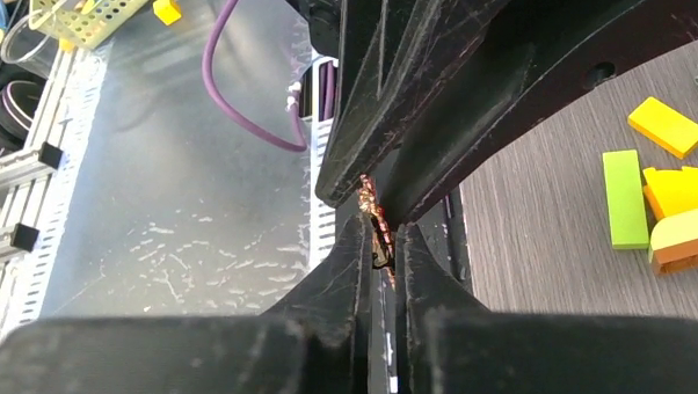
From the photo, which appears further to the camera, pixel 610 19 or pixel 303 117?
pixel 303 117

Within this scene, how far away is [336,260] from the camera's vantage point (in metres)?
0.11

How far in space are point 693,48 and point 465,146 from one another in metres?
0.36

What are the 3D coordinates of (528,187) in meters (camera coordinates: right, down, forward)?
(0.147, -0.008, 0.399)

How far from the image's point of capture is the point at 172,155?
605mm

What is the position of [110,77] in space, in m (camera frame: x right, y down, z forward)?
(-0.338, -0.172, 0.741)

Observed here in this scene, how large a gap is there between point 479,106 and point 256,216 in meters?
0.39

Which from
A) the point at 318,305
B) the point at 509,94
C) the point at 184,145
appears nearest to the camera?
the point at 318,305

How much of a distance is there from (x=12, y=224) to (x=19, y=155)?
0.09 m

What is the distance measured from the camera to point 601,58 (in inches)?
5.03

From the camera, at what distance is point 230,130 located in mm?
583

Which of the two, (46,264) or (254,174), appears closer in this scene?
(254,174)

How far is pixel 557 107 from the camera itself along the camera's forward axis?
139mm

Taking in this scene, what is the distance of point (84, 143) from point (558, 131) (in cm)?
60.3

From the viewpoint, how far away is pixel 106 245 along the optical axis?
0.59m

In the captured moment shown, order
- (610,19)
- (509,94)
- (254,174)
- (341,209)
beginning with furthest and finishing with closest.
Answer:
(254,174)
(341,209)
(509,94)
(610,19)

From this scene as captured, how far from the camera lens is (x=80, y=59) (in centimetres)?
79.7

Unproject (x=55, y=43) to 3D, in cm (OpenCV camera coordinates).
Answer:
(-45.6, -24.1, 81.3)

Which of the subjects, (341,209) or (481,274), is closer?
(481,274)

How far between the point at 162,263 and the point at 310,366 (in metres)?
0.53

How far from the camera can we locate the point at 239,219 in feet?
1.70

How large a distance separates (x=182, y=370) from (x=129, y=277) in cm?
56.5

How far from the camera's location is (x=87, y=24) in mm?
744
